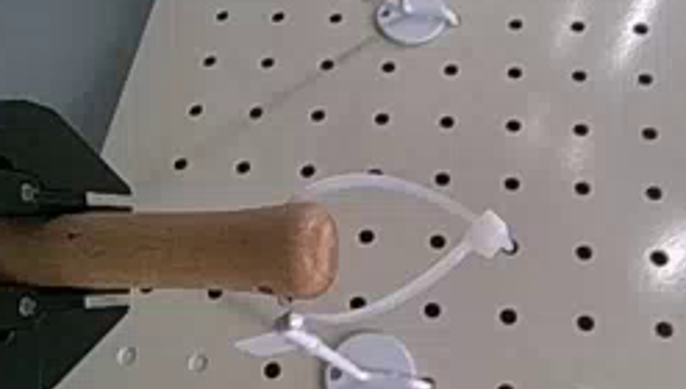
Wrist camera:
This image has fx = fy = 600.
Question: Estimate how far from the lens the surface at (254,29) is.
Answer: It's 30.7 centimetres away.

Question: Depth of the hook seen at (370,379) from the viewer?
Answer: The depth is 21.4 centimetres.

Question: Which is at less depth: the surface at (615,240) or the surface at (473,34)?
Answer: I'd say the surface at (615,240).

